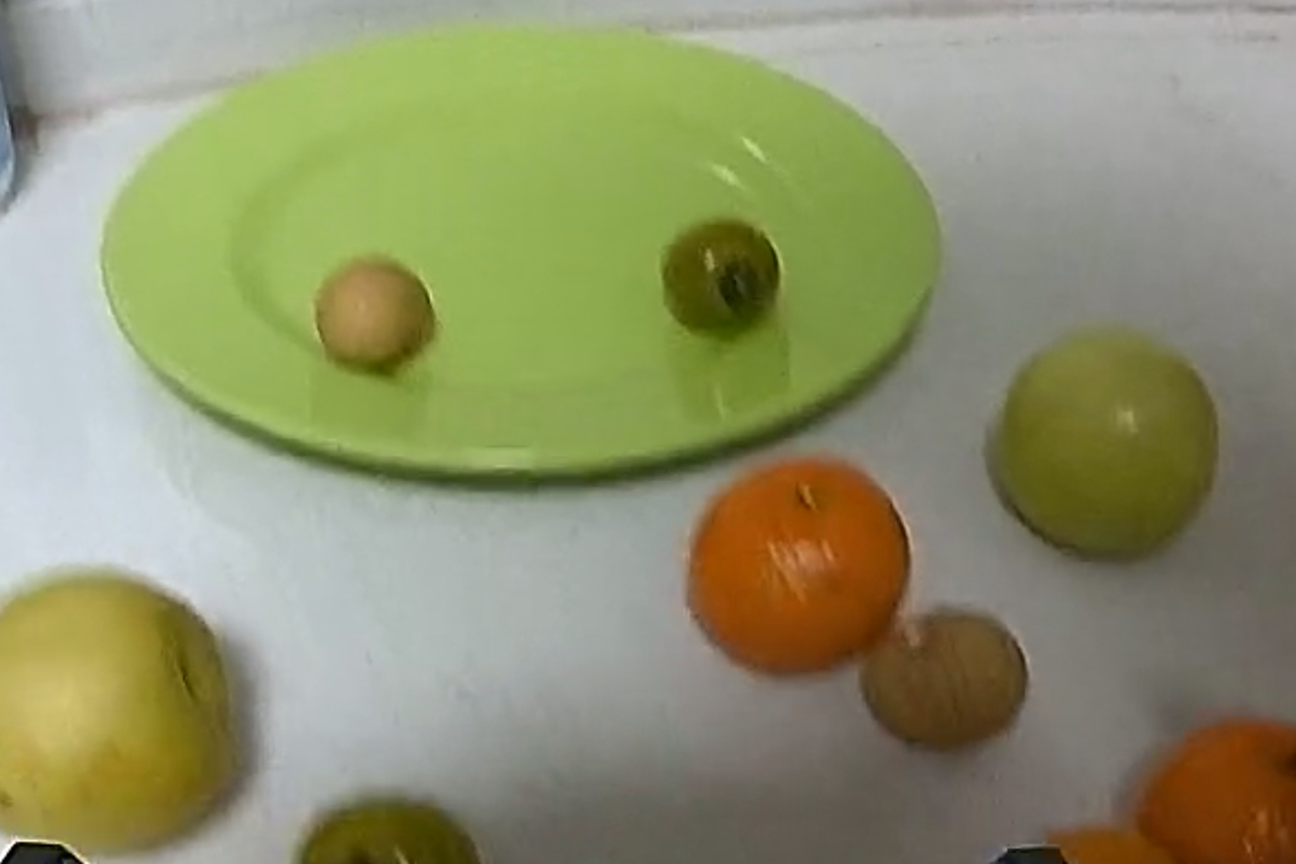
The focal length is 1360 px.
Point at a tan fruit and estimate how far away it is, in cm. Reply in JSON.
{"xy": [375, 314], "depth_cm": 30.6}
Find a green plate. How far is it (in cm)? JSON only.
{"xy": [525, 111], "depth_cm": 41.3}
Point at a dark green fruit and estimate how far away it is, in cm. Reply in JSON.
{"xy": [721, 278], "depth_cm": 31.3}
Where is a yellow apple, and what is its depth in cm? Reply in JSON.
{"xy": [89, 708], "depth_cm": 20.1}
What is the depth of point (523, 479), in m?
0.30
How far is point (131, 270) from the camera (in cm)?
33.0
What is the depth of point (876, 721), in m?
0.25
